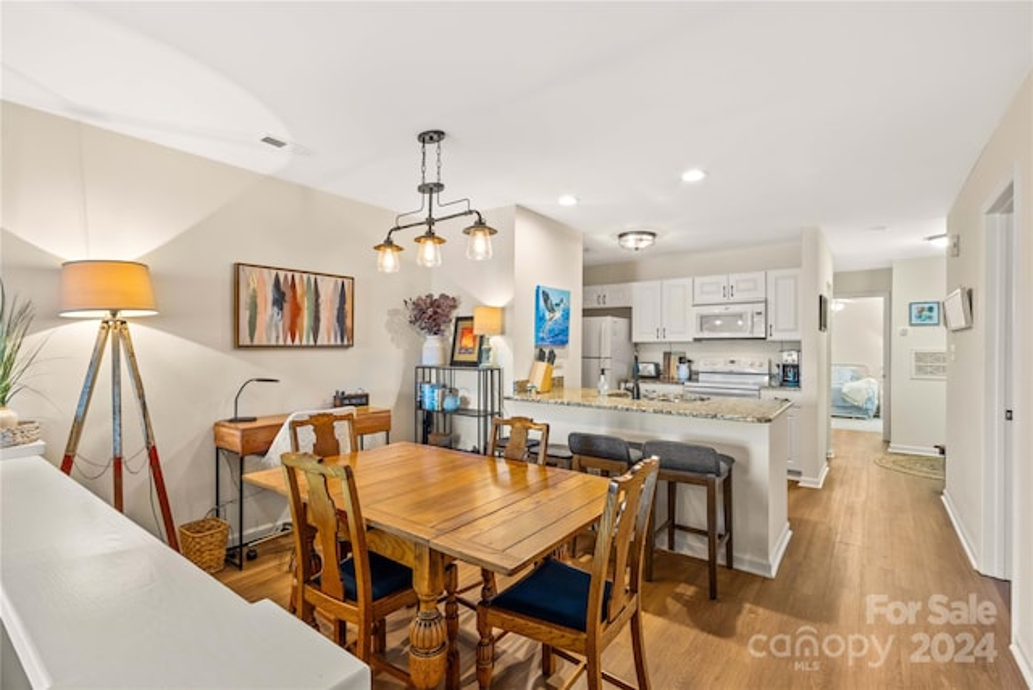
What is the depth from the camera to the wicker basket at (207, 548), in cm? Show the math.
Opposite edges: (211, 516), (211, 574)
Real size across the view: about 33.5 cm
Apparent size = 574 - 516 = 58 px
Focal length: about 510 px
Distance = focal length * real size / apparent size = 510 * 33.5 / 58 = 294.6 cm
